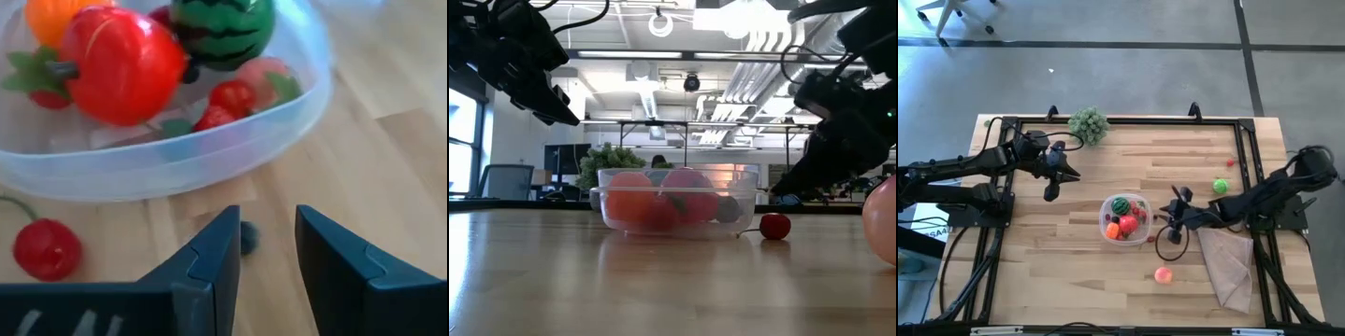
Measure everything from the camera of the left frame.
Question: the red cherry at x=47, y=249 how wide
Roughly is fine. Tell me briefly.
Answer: Probably around 1in.

